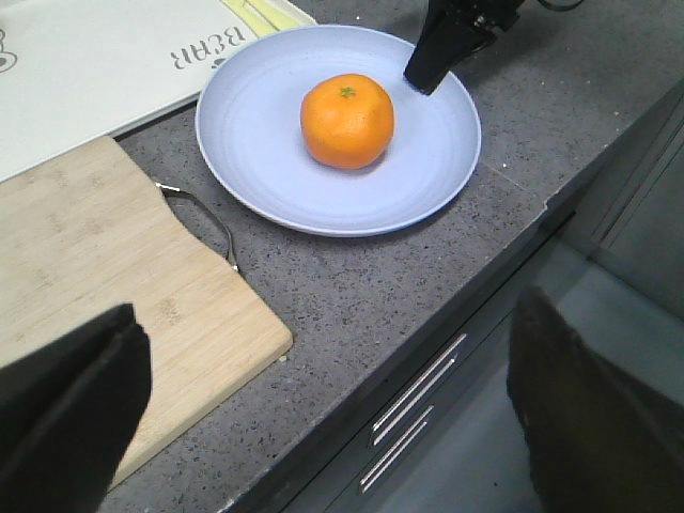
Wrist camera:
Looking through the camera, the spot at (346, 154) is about 40cm away.
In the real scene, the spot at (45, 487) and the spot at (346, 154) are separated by 35cm, point to point.
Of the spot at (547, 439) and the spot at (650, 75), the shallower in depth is the spot at (547, 439).
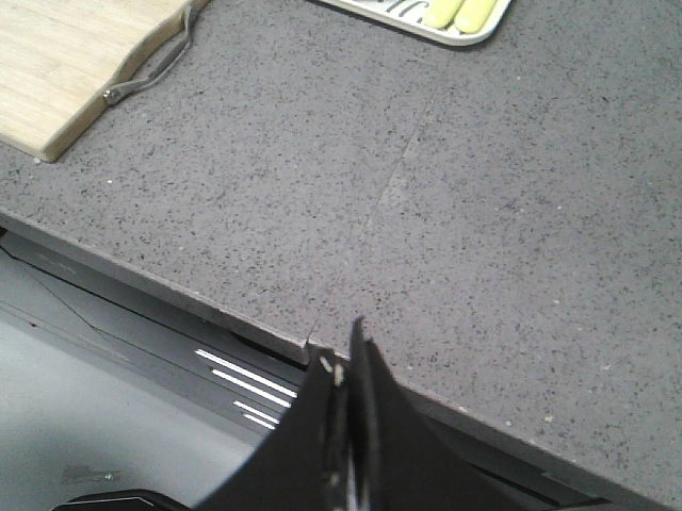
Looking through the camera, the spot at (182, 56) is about 43cm away.
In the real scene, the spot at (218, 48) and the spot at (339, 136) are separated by 14cm, point to point.
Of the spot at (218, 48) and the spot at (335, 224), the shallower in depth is the spot at (335, 224).
